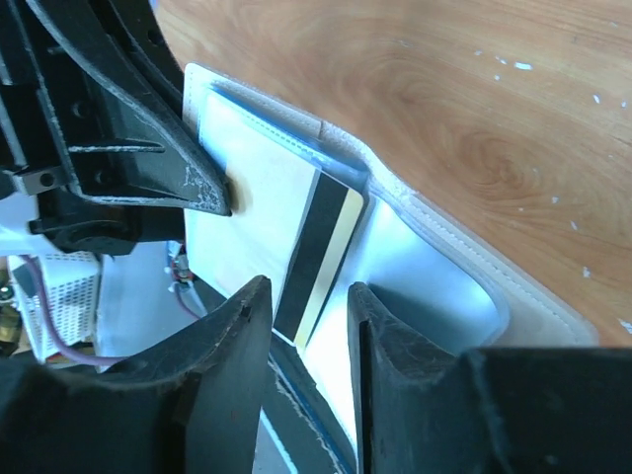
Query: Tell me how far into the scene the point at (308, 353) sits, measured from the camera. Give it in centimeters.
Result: Approximately 17.6 centimeters
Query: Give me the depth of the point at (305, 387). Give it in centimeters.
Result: Approximately 34.6 centimeters
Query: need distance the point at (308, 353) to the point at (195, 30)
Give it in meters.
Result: Approximately 0.428 meters
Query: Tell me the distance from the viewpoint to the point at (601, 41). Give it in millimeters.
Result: Approximately 172 millimeters
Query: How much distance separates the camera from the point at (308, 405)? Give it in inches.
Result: Approximately 13.5 inches
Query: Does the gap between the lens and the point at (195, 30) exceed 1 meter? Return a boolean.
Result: False
